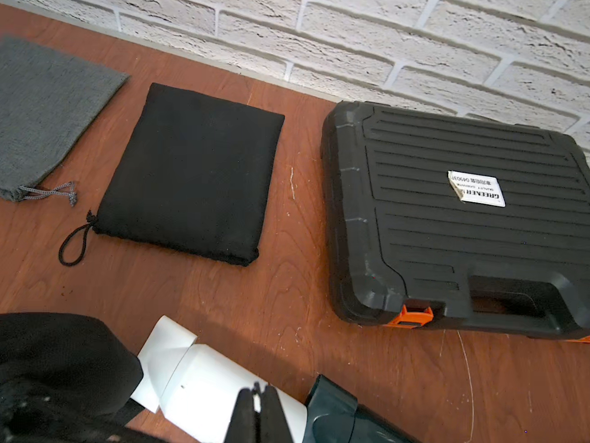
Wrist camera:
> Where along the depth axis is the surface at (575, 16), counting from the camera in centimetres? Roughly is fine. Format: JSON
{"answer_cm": 45}
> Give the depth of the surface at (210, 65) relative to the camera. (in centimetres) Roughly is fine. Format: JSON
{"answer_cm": 52}
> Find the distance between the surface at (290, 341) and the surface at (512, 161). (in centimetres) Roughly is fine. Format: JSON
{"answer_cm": 37}
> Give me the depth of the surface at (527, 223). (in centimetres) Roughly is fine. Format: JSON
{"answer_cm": 40}
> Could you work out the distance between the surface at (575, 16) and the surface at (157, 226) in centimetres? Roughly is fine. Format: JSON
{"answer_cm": 58}
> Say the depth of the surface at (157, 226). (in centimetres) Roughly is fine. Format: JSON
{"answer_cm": 34}
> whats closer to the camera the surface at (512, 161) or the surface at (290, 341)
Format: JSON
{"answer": "surface at (290, 341)"}
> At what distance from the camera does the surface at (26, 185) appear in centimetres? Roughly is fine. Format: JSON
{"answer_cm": 33}
